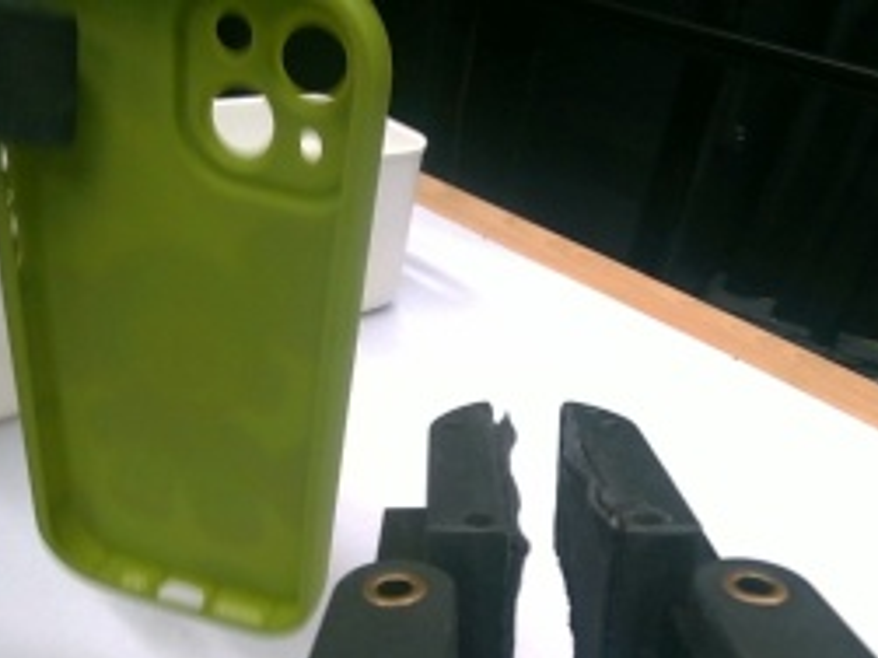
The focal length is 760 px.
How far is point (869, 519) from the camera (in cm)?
34.5
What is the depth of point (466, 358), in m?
0.407
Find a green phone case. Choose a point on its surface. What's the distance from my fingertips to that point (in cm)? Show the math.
Where the fingertips would meet: pixel (520, 463), depth ≈ 11.2 cm
Green phone case: pixel (187, 243), depth ≈ 15.0 cm
Forward = object depth - fingertip depth = 15.0 - 11.2 = 3.8 cm
Right of the fingertips ≈ -6.3 cm
Down from the fingertips ≈ -4.1 cm
Straight-line distance = √(forward² + right² + down²) = √(3.8² + (-6.3)² + (-4.1)²) = 8.4 cm
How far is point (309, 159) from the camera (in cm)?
13.6
